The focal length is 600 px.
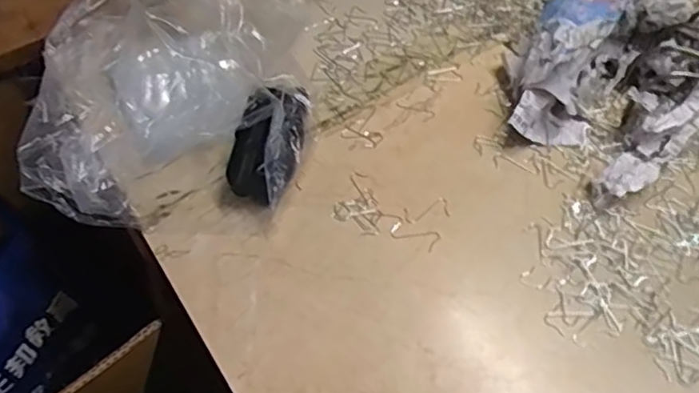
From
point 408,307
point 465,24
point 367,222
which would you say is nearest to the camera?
point 408,307

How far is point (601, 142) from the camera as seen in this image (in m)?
0.49

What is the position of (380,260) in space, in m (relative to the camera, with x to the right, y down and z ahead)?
(0.022, 0.046, 0.440)

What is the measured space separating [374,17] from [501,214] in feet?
0.85

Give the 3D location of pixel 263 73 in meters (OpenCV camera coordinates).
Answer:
(-0.069, -0.099, 0.481)

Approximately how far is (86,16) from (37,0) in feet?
0.60

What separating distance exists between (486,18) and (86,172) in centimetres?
40.1

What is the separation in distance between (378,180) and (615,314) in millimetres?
192

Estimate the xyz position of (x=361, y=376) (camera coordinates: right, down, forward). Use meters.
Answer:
(0.008, 0.115, 0.388)

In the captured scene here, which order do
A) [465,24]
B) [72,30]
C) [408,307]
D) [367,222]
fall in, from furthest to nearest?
[465,24]
[72,30]
[367,222]
[408,307]

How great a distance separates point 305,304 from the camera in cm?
41.8

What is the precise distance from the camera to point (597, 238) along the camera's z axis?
0.44m

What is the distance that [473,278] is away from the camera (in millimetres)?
427

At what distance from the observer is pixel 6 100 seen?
0.61 m

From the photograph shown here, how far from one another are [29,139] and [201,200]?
0.14 metres

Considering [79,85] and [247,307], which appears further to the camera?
[79,85]

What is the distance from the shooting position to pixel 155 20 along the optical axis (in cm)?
48.9

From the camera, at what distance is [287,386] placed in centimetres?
38.5

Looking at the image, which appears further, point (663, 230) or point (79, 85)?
point (79, 85)

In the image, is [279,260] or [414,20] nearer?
[279,260]

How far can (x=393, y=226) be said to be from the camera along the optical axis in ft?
1.50

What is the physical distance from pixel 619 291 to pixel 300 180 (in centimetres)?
24.4

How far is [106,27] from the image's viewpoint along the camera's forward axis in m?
0.54
